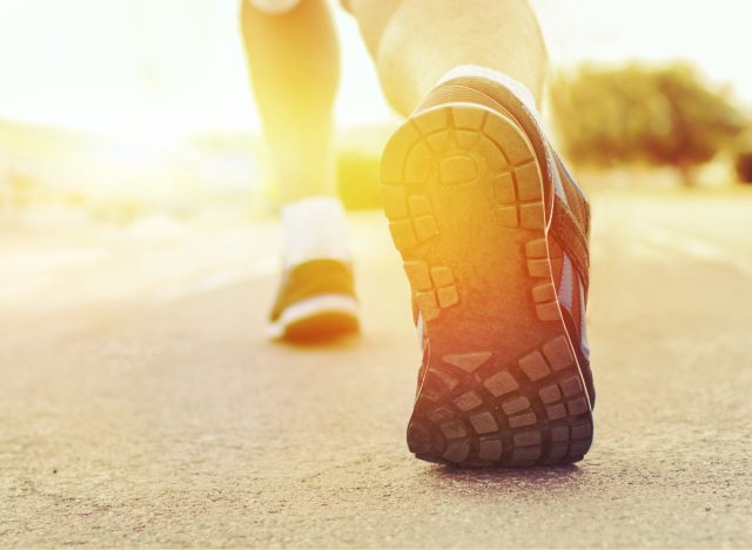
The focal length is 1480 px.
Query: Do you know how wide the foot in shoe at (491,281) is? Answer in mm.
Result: That'd be about 111 mm.
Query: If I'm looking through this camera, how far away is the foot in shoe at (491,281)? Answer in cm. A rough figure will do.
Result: Estimated at 95 cm.
